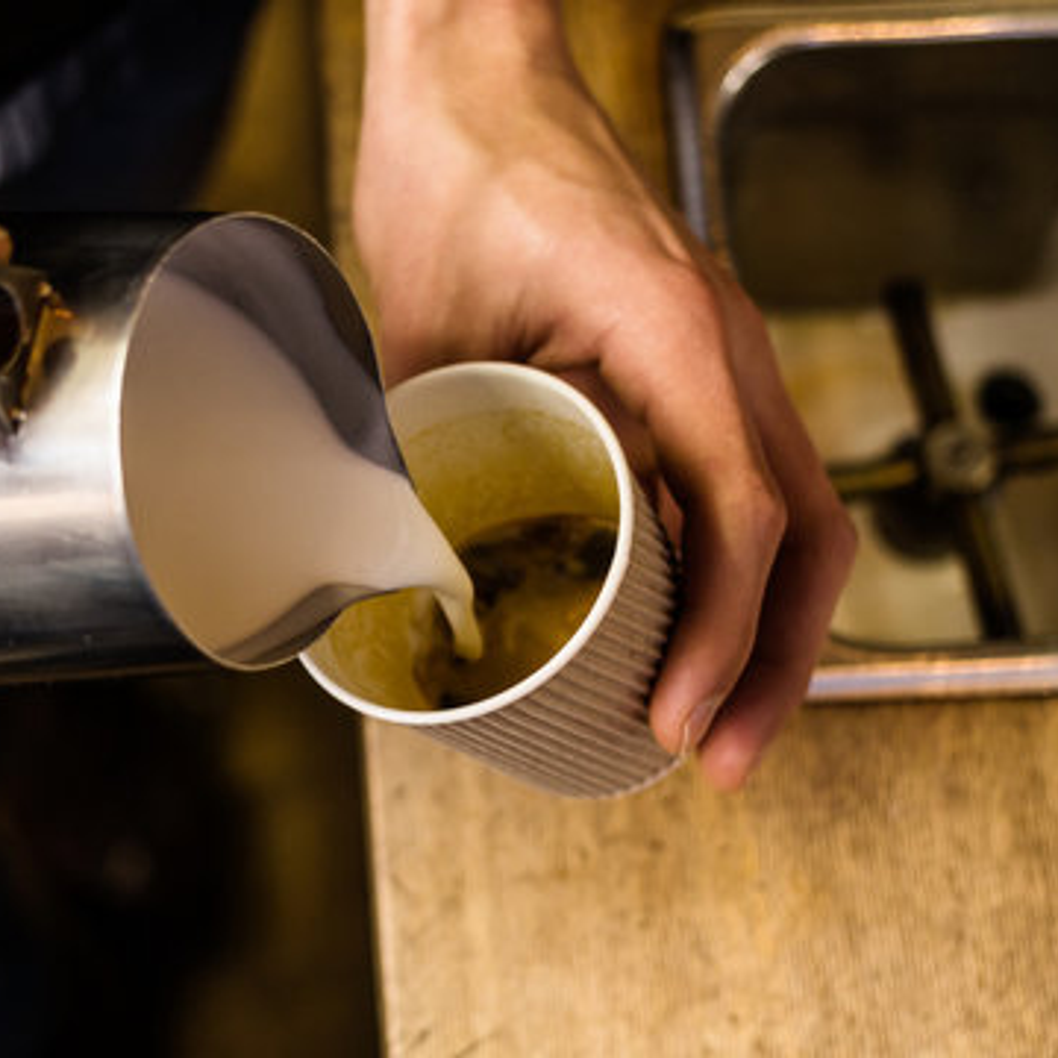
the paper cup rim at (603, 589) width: 7.3 centimeters
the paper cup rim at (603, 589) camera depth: 42.1 centimeters
